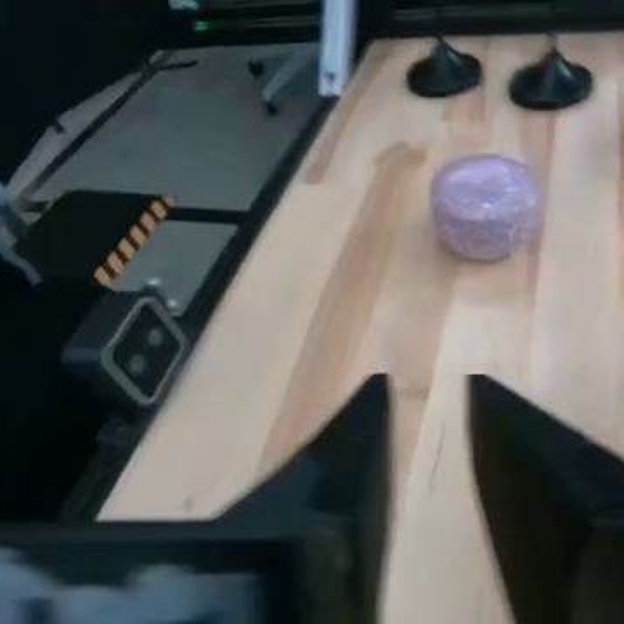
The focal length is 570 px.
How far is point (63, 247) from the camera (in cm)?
176.6
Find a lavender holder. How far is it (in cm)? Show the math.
Location: (484, 188)
Endpoints: (432, 208), (539, 208)
Size in the image = 539 - 432 = 107 px
Physical size: about 6.1 cm
Distance = focal length * physical size / size in the image = 570 * 6.1 / 107 = 32.5 cm
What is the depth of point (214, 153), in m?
2.115
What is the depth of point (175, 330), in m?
0.306
